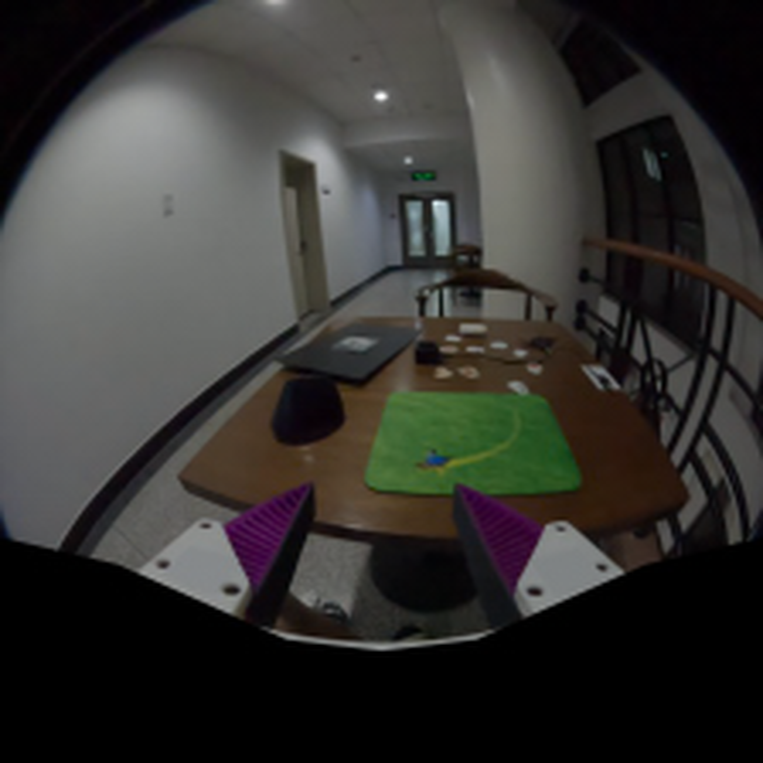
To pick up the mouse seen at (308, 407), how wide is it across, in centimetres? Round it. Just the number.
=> 10
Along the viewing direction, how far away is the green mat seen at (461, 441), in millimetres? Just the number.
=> 370
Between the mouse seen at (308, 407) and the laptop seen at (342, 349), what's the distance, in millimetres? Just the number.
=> 277
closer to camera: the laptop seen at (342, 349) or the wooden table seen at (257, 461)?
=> wooden table
